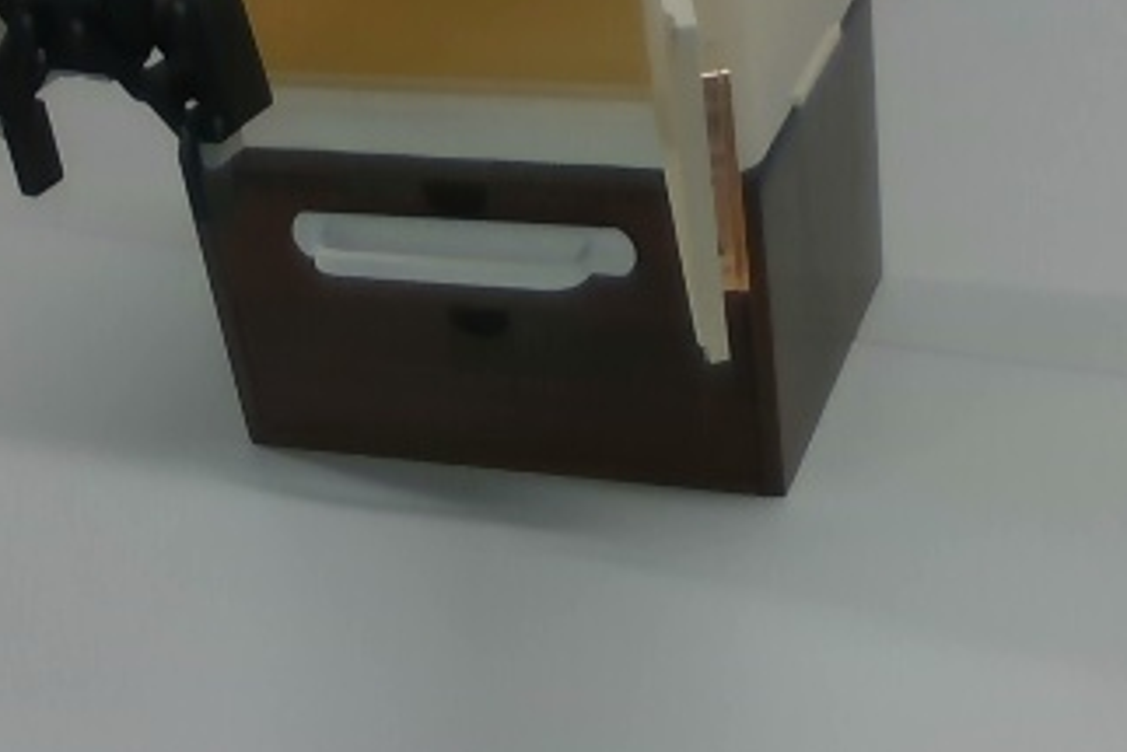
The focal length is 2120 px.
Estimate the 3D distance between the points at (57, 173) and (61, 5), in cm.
10.1
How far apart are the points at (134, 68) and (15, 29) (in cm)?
5.5
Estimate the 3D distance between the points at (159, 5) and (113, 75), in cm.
3.5
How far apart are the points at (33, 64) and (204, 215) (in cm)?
9.7
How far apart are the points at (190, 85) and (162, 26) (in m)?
0.03
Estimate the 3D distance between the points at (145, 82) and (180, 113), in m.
0.02
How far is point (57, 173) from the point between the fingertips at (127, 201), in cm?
4.4
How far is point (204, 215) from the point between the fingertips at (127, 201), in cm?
5.0
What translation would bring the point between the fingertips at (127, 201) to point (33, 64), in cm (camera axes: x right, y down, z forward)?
-3.5, -5.4, -2.0
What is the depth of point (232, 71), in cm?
83.9
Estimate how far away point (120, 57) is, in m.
0.83
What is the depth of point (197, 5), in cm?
80.6
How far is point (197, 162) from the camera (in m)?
0.85
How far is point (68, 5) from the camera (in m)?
0.84
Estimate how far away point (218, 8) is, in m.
0.82
